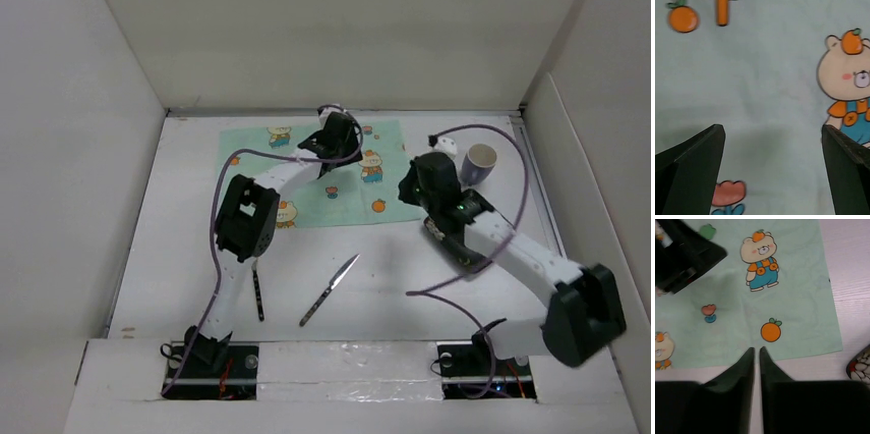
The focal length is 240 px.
Measured along the approach axis, the fingertips are short of the printed bear at x=854, y=90 by 2.7 inches.
The lateral move that lines the hand up with the printed bear at x=854, y=90 is 3.0 inches to the right.
